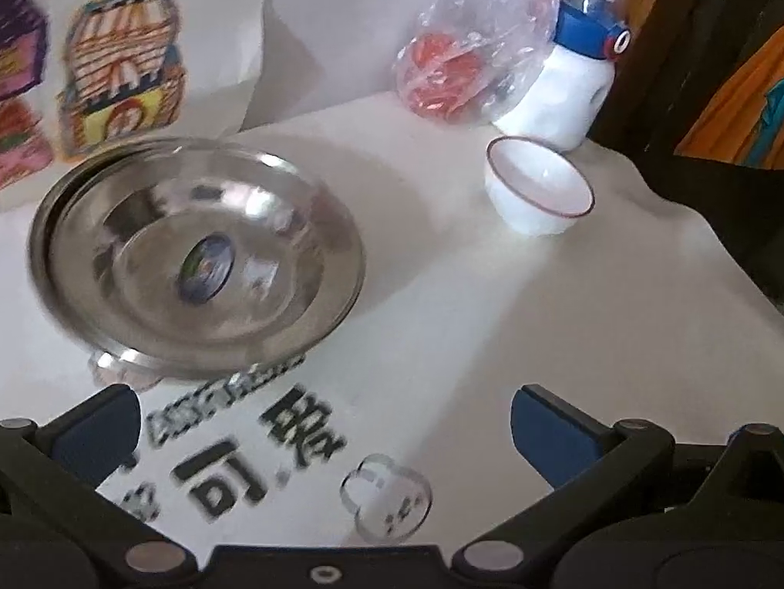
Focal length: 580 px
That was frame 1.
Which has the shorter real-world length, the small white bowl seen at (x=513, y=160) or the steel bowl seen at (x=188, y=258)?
the small white bowl
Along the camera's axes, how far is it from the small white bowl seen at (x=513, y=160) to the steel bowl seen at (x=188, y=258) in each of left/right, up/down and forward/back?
left 217 mm, then down 73 mm, then back 120 mm
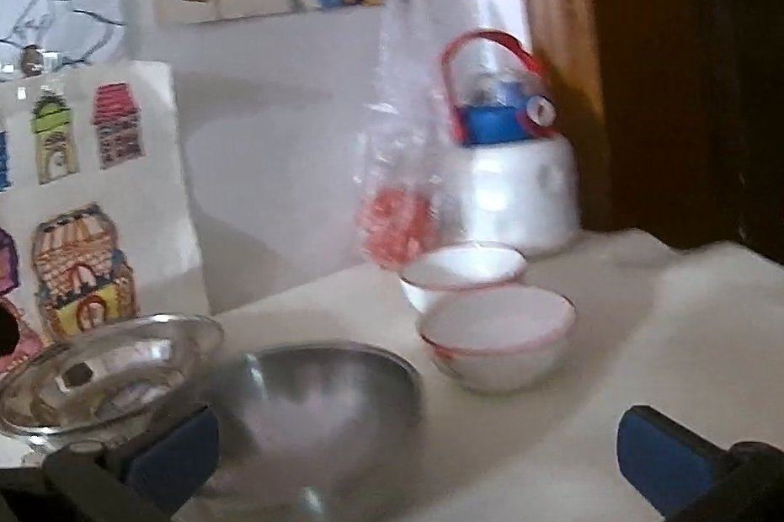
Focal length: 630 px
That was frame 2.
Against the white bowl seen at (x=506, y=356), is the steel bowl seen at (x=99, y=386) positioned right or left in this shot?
left
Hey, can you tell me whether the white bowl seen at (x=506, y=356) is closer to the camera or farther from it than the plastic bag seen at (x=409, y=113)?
closer
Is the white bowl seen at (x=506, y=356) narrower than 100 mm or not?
yes
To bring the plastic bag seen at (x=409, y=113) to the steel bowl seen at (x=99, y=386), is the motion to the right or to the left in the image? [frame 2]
left
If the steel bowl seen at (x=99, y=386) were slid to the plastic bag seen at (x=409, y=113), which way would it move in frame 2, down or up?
up
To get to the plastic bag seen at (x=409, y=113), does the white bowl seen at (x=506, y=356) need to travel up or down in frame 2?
up
